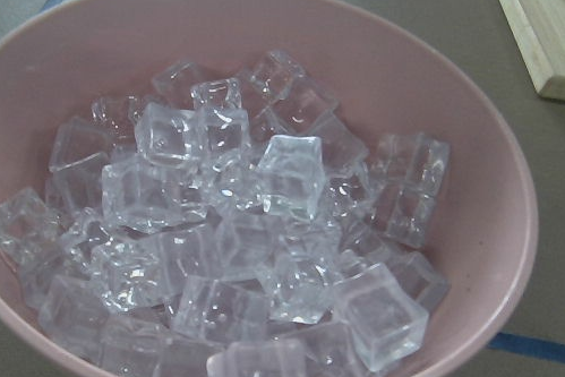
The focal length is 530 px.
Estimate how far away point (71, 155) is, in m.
0.220
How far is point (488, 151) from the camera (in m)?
0.198
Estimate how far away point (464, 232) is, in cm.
19.9
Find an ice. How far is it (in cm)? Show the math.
Pixel: (254, 374)
Edge pixels: (209, 376), (305, 371)
Size in pixels = √((305 - 209)² + (376 - 371)²) = 96 px
Real size ≈ 2.8 cm
Depth = focal length × real size / size in pixels = 530 × 2.8 / 96 = 15.5 cm
